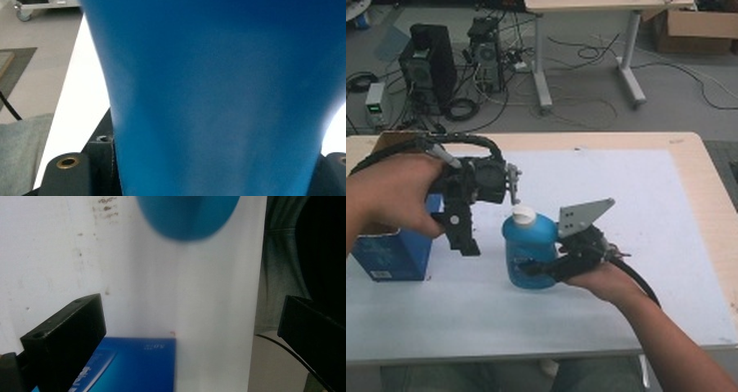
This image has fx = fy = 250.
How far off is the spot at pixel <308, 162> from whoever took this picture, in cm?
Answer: Around 6.4 cm.
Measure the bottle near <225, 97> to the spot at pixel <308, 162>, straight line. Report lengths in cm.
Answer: Around 3.4 cm.
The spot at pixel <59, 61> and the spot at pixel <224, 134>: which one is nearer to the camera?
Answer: The spot at pixel <224, 134>.
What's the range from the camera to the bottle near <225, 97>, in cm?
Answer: Around 4.8 cm.
